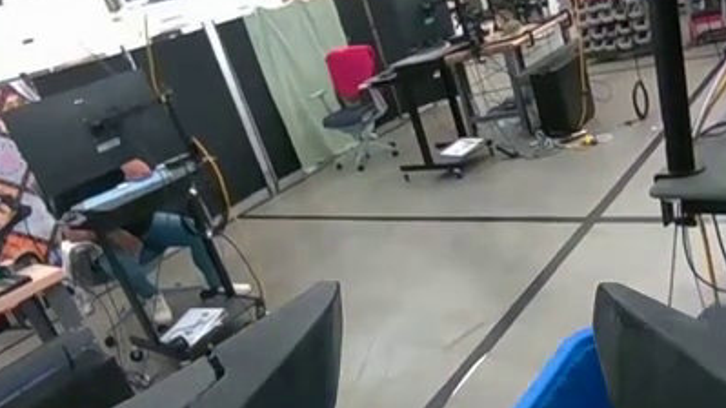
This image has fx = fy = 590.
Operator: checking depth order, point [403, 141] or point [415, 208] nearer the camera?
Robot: Point [415, 208]
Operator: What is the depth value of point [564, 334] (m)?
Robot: 2.31 m
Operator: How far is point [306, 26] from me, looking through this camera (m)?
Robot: 5.61 m
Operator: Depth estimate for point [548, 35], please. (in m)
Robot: 4.58 m
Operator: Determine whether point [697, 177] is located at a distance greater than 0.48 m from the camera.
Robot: Yes
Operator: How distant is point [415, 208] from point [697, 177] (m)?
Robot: 3.20 m
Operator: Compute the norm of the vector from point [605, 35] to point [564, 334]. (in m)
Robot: 3.55 m
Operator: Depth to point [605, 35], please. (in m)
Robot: 4.95 m
